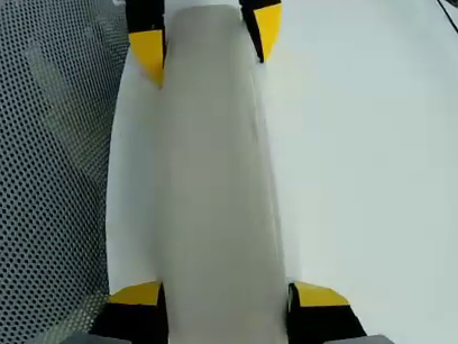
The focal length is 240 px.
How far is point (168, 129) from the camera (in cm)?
11.8
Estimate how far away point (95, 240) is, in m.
0.141
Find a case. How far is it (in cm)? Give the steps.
Position in the image: (216, 164)
Edge pixels: (157, 201), (273, 187)
Apparent size = √((273 - 157)² + (201 - 187)²) = 117 px
True size ≈ 5.5 cm
Depth = focal length × true size / apparent size = 240 × 5.5 / 117 = 11.3 cm
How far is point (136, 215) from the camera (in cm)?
13.6
